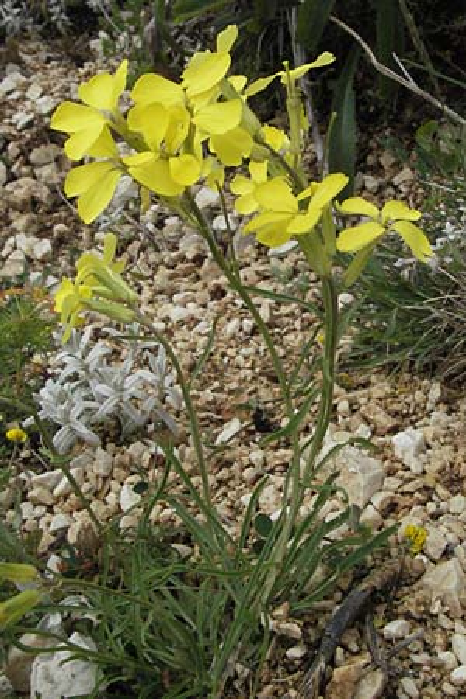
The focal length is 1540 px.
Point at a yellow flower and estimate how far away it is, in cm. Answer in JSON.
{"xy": [95, 289], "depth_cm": 46.3}
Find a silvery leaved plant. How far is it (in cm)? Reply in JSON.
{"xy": [106, 390], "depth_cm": 64.1}
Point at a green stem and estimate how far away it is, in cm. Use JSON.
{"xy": [243, 295], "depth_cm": 44.9}
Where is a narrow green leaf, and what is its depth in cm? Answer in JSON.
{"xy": [344, 125], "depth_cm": 74.7}
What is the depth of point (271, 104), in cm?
84.3
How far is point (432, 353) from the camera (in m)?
0.648
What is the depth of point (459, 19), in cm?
78.6
